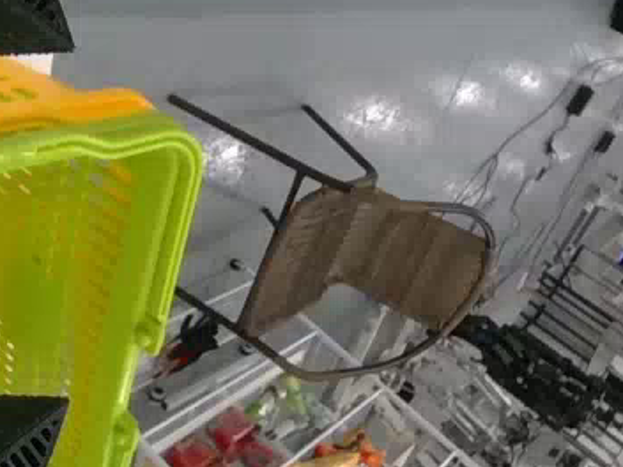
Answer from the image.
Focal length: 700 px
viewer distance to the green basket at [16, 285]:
0.43 m
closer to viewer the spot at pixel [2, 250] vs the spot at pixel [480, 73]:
the spot at pixel [2, 250]
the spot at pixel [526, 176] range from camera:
4.51 m
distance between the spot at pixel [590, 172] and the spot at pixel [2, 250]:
6.29 m
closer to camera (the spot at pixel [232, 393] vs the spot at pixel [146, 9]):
the spot at pixel [146, 9]
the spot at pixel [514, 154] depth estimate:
4.05 m
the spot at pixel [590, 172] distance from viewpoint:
6.10 m
